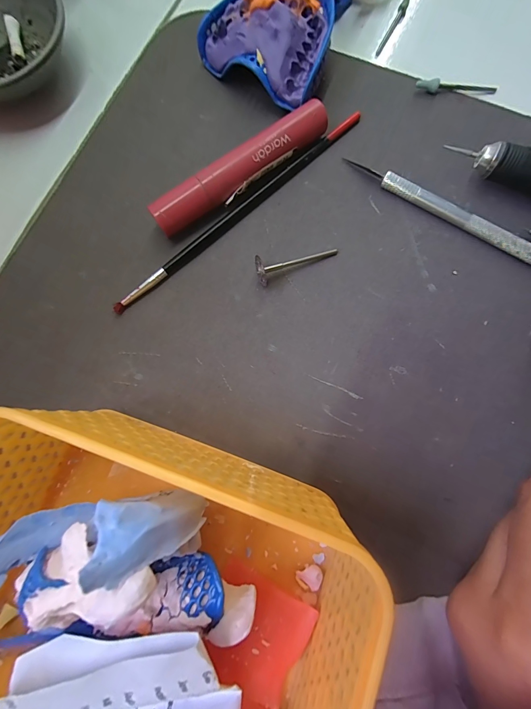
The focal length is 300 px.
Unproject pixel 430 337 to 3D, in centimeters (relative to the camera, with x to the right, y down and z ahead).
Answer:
(8.3, -0.9, 15.1)

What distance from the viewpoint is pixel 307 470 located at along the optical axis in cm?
14.0

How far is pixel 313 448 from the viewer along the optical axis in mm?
142

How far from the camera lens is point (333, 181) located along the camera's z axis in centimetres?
16.8

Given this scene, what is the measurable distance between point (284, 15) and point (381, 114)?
7.1 centimetres

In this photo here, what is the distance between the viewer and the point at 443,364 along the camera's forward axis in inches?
5.84

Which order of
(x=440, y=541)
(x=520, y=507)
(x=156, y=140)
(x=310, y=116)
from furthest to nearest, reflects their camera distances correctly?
(x=156, y=140)
(x=310, y=116)
(x=440, y=541)
(x=520, y=507)

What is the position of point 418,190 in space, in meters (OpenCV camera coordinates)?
(0.080, -0.086, 0.158)

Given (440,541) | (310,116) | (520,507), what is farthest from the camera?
(310,116)

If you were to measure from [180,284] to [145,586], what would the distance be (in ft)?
0.424

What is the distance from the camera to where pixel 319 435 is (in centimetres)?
14.3

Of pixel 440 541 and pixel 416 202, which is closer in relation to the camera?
pixel 440 541

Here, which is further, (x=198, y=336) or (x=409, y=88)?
(x=409, y=88)

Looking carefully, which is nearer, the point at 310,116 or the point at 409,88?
the point at 310,116

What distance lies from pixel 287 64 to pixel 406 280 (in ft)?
0.436

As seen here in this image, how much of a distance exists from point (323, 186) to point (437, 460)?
0.154 metres

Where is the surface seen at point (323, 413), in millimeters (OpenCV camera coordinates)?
(28, 28, 145)

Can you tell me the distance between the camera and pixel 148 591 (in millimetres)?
71

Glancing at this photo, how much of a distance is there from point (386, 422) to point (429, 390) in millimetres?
26

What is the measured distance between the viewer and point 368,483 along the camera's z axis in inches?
5.50

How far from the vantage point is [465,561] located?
0.132 meters

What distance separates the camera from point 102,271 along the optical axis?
6.41 inches

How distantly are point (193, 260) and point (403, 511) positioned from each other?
0.528 feet
